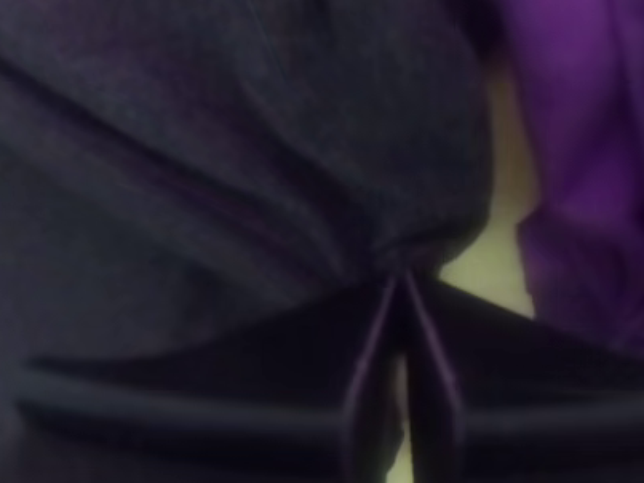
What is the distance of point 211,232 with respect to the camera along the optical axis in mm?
138

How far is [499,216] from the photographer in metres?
0.15

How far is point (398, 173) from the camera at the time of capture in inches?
4.68

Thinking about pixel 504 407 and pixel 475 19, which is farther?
pixel 475 19

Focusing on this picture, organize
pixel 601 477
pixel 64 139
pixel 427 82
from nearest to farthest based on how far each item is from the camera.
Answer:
pixel 601 477, pixel 427 82, pixel 64 139

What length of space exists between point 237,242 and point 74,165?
51mm

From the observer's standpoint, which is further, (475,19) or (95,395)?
(475,19)

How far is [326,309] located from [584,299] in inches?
2.84

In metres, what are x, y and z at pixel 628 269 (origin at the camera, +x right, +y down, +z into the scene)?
(0.064, 0.008, 0.103)

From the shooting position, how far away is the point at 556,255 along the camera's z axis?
11.6cm

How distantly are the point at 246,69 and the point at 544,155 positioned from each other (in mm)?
68

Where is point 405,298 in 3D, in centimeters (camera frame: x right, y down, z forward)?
(1.3, 0.9, 8.9)

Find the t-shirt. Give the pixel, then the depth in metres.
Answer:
(119, 82), 0.127 metres

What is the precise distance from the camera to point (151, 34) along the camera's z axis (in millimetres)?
124

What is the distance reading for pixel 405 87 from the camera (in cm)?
11.2

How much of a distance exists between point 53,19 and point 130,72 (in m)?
0.03

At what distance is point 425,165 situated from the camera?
118 mm

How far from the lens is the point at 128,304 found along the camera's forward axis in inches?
6.91
